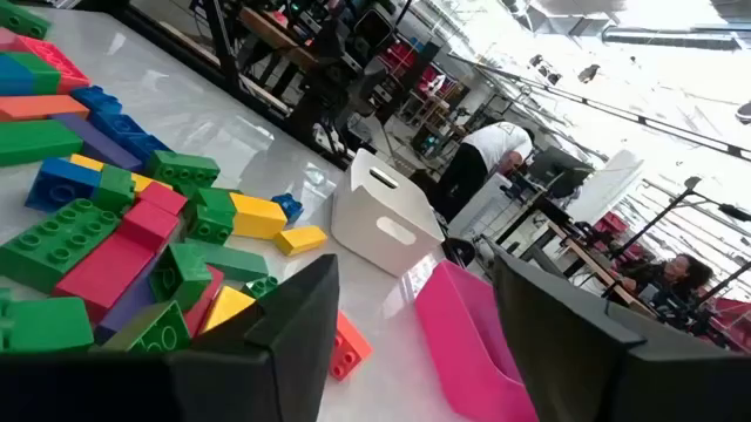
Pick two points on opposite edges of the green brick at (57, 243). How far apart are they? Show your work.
Real span ≈ 3.1 cm
Edge pixels: (39, 225), (76, 263)
Apparent span = √((76 - 39)² + (263 - 225)²) = 53 px
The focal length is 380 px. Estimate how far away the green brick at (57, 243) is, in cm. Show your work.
Depth = focal length · real span / apparent span = 380 · 3.1 / 53 = 22.2 cm
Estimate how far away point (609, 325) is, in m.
0.06
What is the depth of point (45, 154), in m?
0.29
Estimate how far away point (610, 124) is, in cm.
456.6
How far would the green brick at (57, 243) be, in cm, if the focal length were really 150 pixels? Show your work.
Depth = focal length · real span / apparent span = 150 · 3.1 / 53 = 8.8 cm
